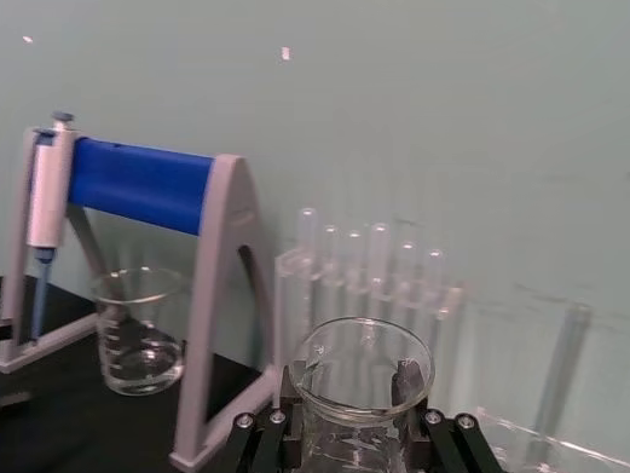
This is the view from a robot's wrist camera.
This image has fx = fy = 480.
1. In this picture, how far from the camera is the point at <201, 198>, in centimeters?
41.6
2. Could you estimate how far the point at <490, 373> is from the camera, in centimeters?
42.1
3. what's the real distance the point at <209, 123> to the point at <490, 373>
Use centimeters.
37.8
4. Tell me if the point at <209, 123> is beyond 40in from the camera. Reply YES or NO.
NO
